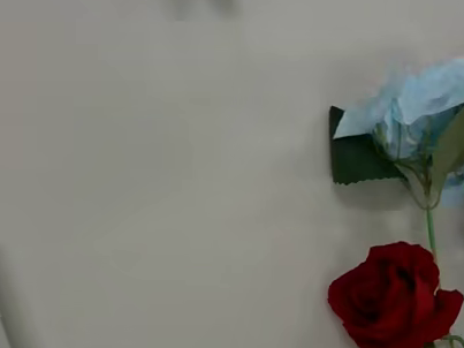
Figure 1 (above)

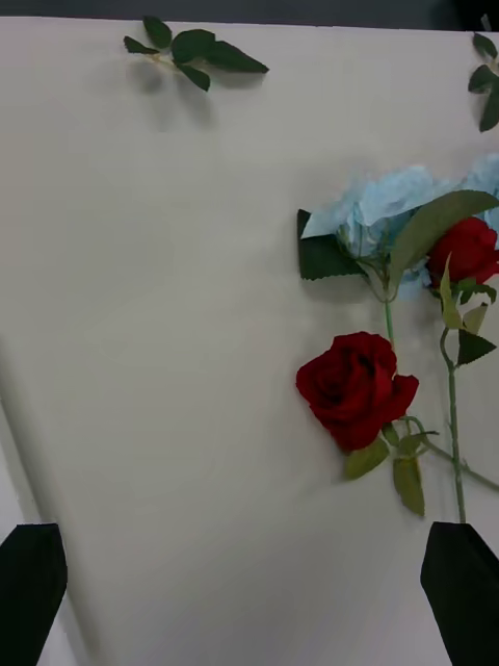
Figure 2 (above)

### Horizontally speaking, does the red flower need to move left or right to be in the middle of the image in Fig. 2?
left

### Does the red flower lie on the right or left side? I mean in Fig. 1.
right

